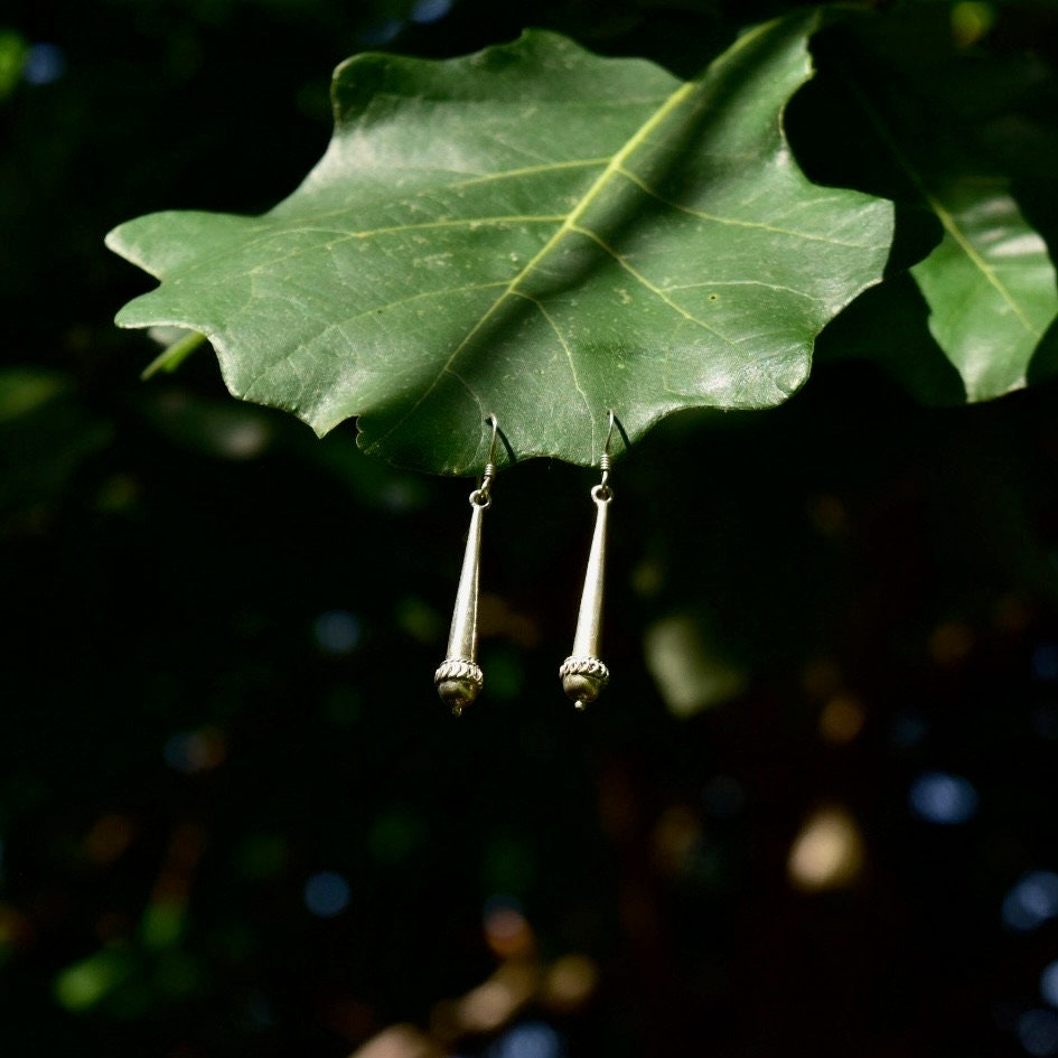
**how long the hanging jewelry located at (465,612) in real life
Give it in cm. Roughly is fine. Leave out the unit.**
5

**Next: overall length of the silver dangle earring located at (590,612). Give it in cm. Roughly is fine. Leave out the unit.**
5

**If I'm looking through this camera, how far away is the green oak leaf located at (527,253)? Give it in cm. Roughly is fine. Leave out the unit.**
36

